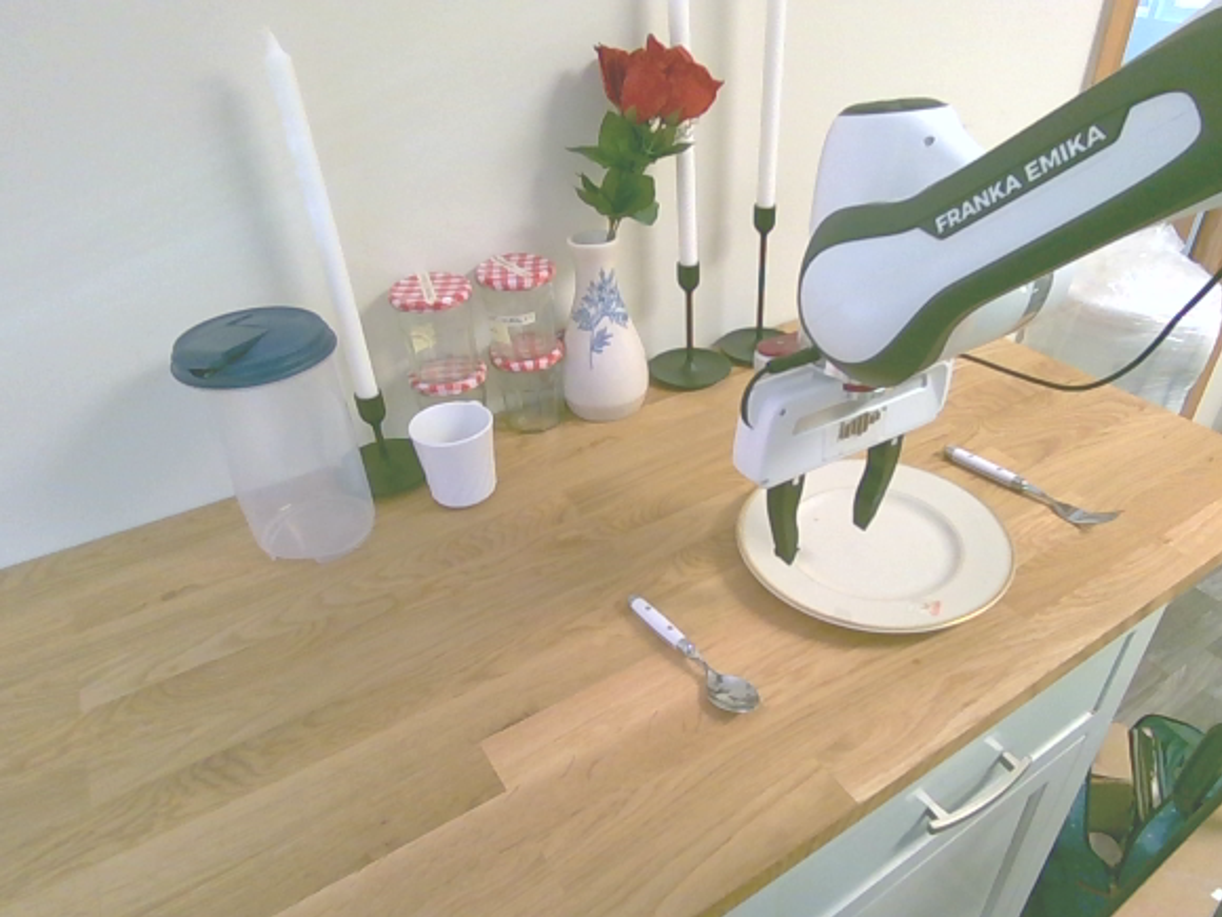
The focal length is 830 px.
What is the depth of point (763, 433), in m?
0.58
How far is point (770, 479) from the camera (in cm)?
61.0
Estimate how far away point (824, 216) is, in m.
0.54
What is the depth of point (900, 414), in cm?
65.7
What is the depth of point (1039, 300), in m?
0.47
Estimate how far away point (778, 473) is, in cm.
61.1
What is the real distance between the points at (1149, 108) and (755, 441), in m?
0.31
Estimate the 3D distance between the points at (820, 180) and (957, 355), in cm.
15.9
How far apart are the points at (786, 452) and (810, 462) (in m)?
0.03
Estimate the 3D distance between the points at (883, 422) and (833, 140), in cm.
21.9
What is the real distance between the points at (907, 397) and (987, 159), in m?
0.29
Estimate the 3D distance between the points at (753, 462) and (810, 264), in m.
0.17
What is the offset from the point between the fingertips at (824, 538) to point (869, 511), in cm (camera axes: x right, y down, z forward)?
3.9, -2.4, 0.1
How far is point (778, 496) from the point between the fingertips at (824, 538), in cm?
8.9
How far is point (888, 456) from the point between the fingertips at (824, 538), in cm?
8.9
